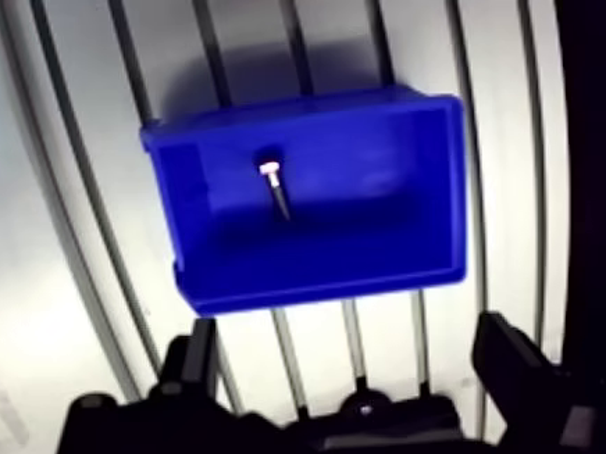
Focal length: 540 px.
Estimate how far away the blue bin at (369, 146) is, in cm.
30.2
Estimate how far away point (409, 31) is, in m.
0.29
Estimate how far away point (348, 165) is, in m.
0.33
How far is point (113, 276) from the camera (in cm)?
36.9
